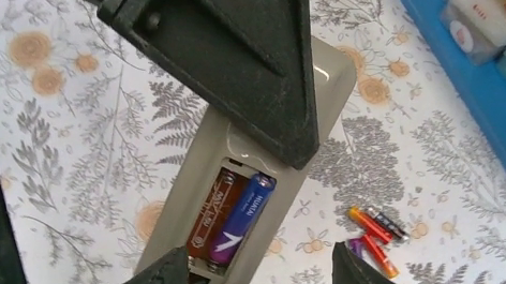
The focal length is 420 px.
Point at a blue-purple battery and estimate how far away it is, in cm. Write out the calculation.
Pixel: (257, 192)
Endpoints: (214, 263), (266, 176)
Span in pixels = √((266 - 214)² + (263 - 176)²) = 101 px
Real span ≈ 4.4 cm
Depth = focal length · real span / span in pixels = 420 · 4.4 / 101 = 18.3 cm
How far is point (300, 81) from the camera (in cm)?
14.8
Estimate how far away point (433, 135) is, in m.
0.400
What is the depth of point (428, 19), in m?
0.426
